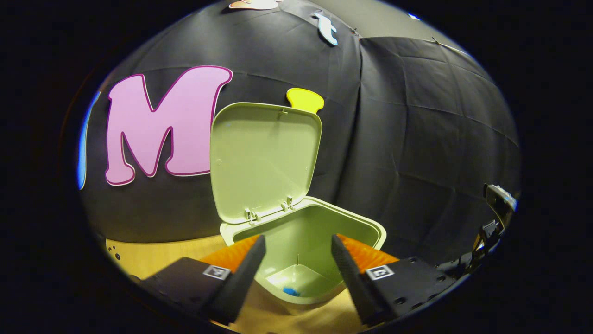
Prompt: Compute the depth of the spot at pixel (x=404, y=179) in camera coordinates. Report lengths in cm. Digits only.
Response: 48.4

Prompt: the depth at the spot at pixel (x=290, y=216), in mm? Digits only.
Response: 281

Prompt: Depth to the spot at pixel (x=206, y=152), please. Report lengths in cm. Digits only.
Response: 30.7

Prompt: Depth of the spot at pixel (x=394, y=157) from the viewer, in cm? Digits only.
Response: 46.3

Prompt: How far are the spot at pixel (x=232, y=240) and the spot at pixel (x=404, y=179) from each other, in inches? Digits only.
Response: 24.2

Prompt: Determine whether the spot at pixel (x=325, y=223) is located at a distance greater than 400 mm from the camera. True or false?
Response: False.

